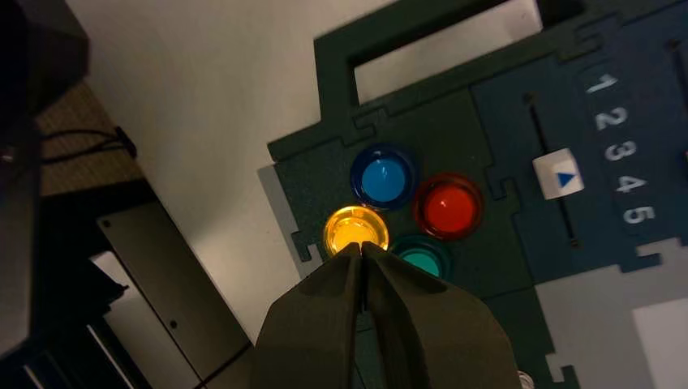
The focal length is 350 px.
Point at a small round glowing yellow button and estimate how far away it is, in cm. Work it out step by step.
Location: (355, 229)
Edge pixels: (323, 232), (386, 225)
Size in the image = √((386 - 323)² + (232 - 225)²) = 63 px
True size ≈ 3.3 cm
Depth = focal length · true size / size in the image = 350 · 3.3 / 63 = 18.3 cm
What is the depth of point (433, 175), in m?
0.17
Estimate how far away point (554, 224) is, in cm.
16.1
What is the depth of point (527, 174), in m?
0.16
